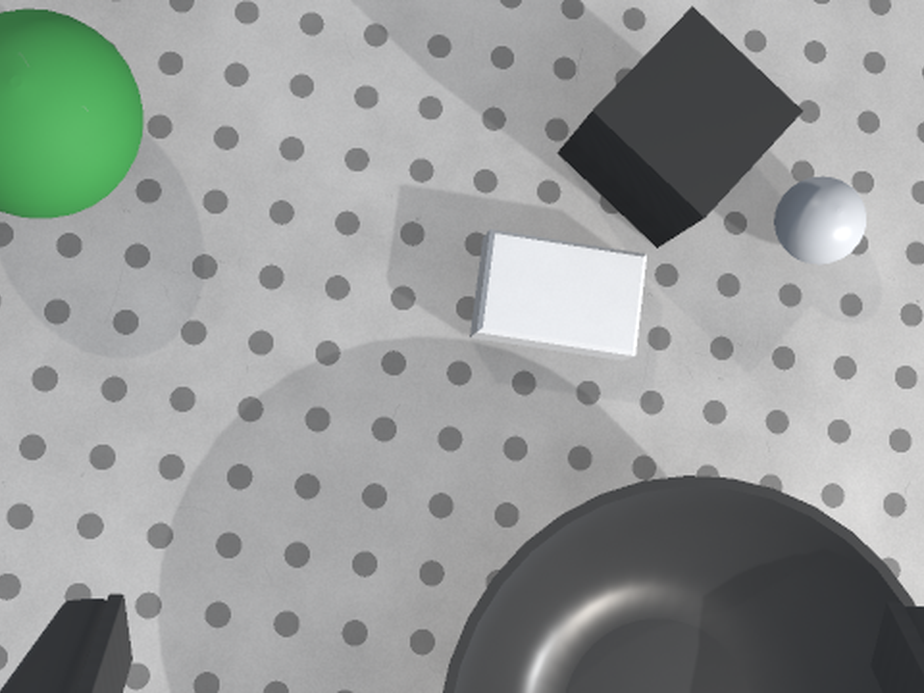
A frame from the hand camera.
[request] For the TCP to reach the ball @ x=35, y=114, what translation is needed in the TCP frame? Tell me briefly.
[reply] Shift 0.107 m to the left, 0.005 m up and 0.185 m forward.
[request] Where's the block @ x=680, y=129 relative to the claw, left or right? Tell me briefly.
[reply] Looks like right.
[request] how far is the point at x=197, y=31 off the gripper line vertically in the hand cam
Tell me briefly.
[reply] Looks like 0.008 m up.
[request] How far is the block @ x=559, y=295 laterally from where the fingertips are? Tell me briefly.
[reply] It's 0.031 m to the right.
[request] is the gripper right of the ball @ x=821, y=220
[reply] nope
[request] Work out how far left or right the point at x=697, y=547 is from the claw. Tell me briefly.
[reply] 0.072 m to the right, more or less.
